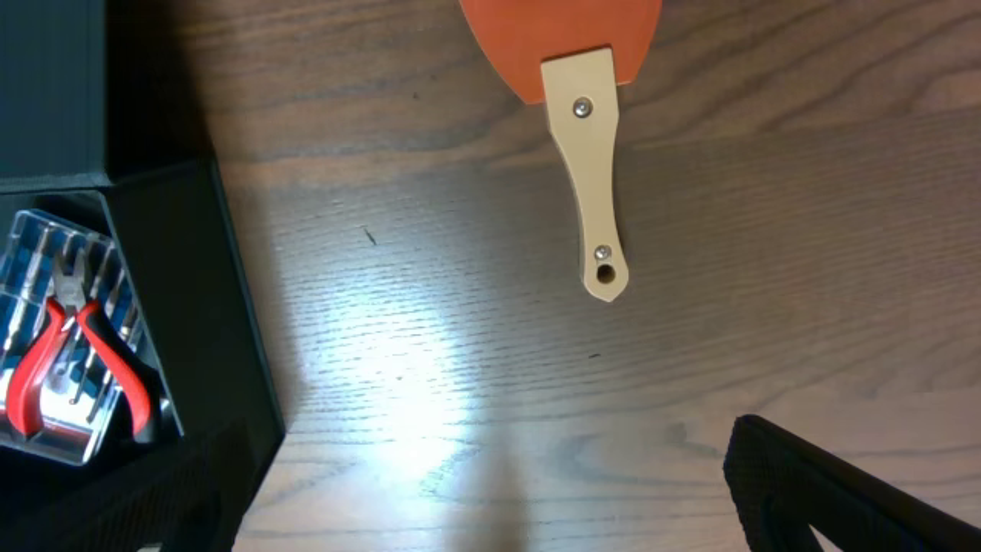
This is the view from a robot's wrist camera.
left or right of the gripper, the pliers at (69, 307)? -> Left.
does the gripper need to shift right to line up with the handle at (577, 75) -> Yep.
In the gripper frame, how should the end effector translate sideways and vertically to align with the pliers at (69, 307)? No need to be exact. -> Left 22 centimeters and down 5 centimeters.
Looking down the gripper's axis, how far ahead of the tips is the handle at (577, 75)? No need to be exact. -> 18 centimeters.
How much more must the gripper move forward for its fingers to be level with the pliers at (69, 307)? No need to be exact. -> 15 centimeters.
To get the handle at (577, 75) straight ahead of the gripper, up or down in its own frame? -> Up.
